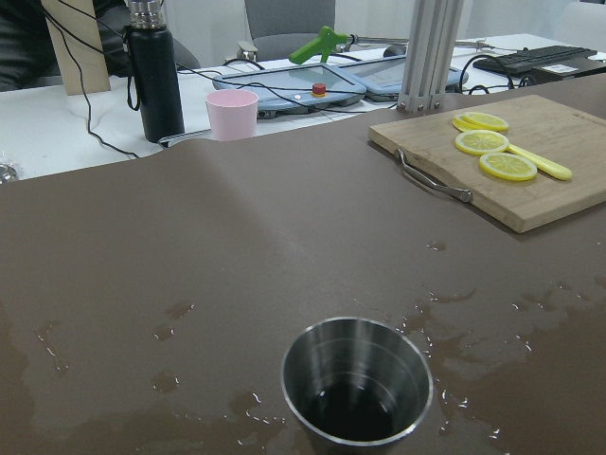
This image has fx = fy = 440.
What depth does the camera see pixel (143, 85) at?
726 mm
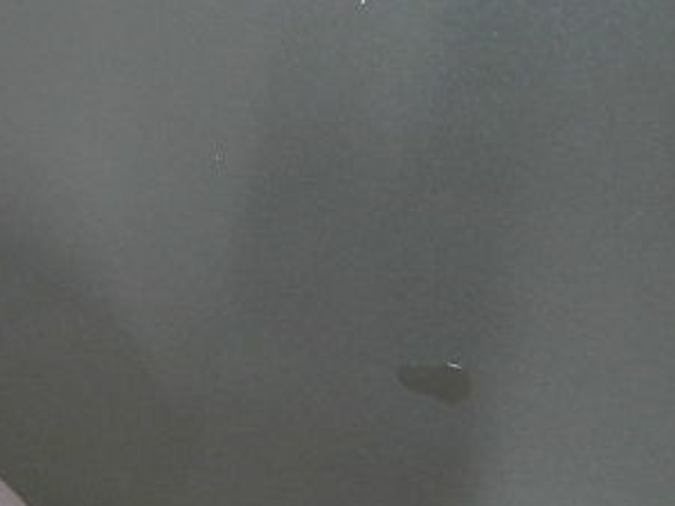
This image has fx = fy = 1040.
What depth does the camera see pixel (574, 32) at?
310 mm
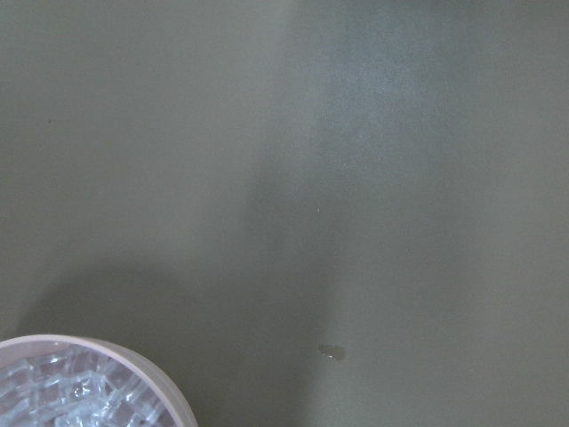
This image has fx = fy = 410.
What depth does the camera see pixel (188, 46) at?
382 mm
